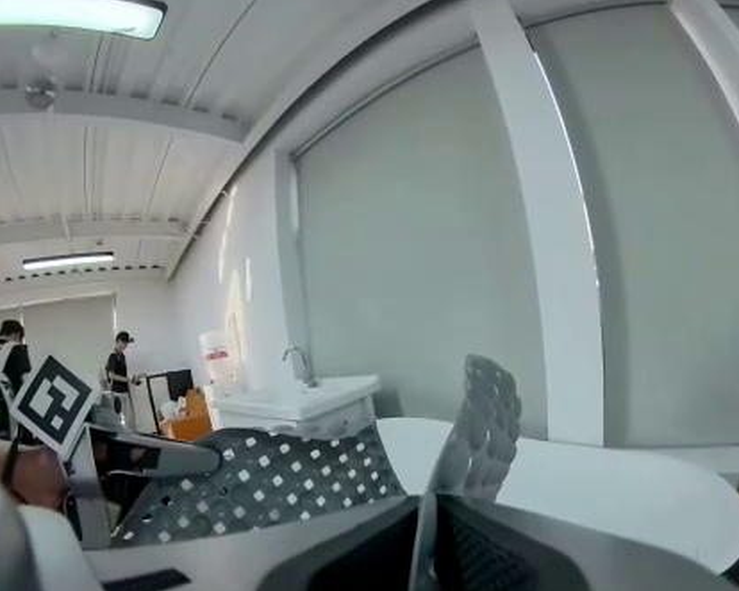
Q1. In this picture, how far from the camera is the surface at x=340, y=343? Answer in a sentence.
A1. The z-distance from the camera to the surface at x=340, y=343 is 1.76 meters.

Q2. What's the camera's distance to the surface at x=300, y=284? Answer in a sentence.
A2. The surface at x=300, y=284 has a depth from the camera of 2.07 meters.

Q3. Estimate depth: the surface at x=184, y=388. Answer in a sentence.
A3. The distance between the camera and the surface at x=184, y=388 comes out to 4.09 meters.

